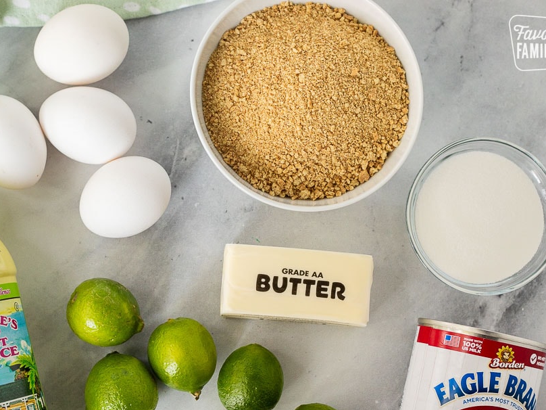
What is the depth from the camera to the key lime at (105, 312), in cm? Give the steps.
Edges: (66, 319), (143, 319)
True size across the line of sight ≈ 4.4 cm
Size in pixels = 143 - 66 = 77 px
Focal length ≈ 1170 px
Distance = focal length · true size / size in pixels = 1170 · 4.4 / 77 = 66.9 cm
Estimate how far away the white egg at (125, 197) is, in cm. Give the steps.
Edges: (80, 197), (170, 197)
True size across the line of sight ≈ 5.2 cm
Size in pixels = 170 - 80 = 90 px
Distance = focal length · true size / size in pixels = 1170 · 5.2 / 90 = 67.6 cm
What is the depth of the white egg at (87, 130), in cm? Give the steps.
Edges: (40, 124), (136, 124)
True size across the line of sight ≈ 5.6 cm
Size in pixels = 136 - 40 = 96 px
Distance = focal length · true size / size in pixels = 1170 · 5.6 / 96 = 68.2 cm
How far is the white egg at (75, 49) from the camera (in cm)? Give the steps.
Edges: (34, 44), (128, 44)
True size across the line of sight ≈ 5.5 cm
Size in pixels = 128 - 34 = 94 px
Distance = focal length · true size / size in pixels = 1170 · 5.5 / 94 = 68.5 cm
